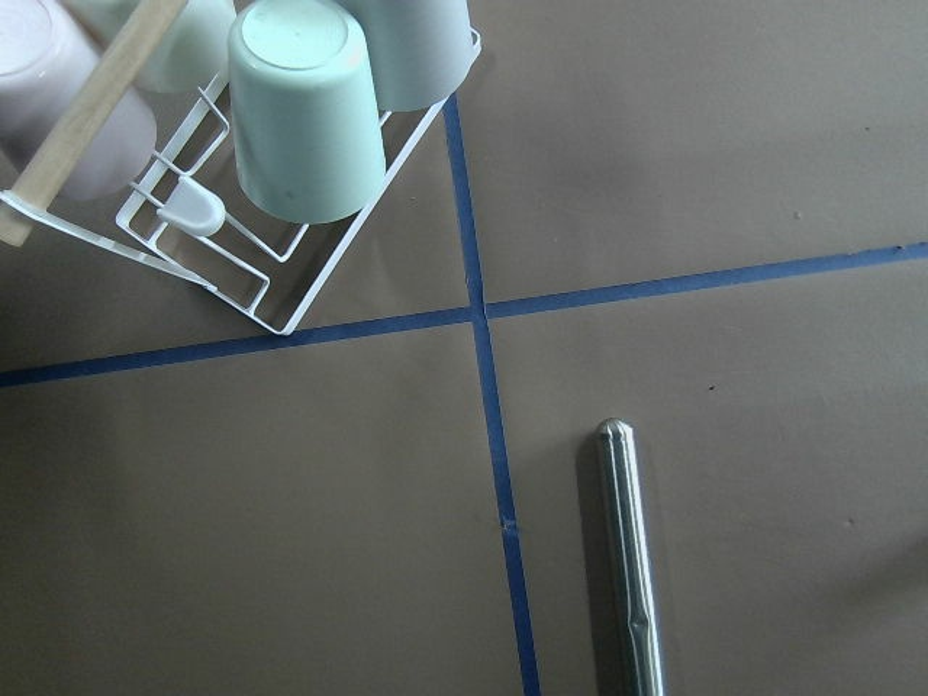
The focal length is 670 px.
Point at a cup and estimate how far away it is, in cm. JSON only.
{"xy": [311, 163], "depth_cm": 30.7}
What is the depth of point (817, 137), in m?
0.42
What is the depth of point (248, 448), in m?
0.42
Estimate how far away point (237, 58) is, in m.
0.28
